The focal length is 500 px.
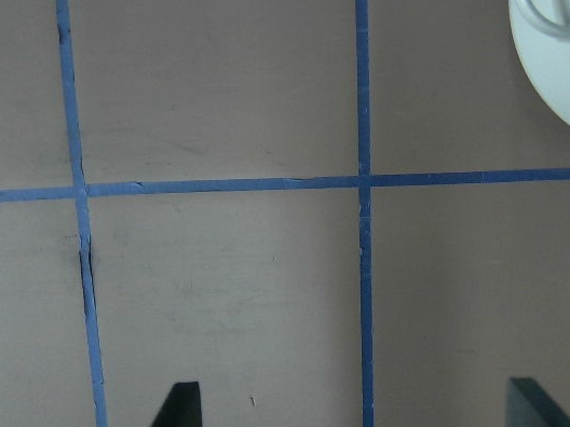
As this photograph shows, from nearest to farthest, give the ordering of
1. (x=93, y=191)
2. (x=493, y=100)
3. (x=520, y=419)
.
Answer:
(x=520, y=419)
(x=493, y=100)
(x=93, y=191)

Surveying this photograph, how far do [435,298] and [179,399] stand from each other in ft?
1.087

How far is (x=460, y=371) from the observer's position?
43.4 cm

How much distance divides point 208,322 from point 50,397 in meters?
0.164

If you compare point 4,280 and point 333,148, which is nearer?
point 333,148

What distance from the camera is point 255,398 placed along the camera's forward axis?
17.81 inches

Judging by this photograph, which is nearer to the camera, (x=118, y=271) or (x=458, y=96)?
(x=458, y=96)

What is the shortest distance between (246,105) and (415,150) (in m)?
0.144

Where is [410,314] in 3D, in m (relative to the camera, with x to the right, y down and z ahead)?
(0.109, 0.088, 0.430)

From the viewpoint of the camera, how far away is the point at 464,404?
438 mm

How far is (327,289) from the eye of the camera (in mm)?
432

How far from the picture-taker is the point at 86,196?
436mm

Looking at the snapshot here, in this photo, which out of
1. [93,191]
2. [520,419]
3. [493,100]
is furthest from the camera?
[93,191]

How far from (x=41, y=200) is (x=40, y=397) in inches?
7.17

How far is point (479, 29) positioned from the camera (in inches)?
15.37

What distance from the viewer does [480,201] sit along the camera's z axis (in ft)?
1.347

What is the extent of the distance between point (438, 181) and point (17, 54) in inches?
14.33

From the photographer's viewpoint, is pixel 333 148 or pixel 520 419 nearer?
pixel 520 419

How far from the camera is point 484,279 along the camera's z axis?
0.420 m

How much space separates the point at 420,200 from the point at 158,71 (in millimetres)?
242

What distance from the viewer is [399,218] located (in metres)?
0.418

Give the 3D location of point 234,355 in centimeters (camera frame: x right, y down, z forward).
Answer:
(-4.4, 12.6, 44.7)

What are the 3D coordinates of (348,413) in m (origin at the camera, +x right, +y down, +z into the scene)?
(0.057, 0.180, 0.448)
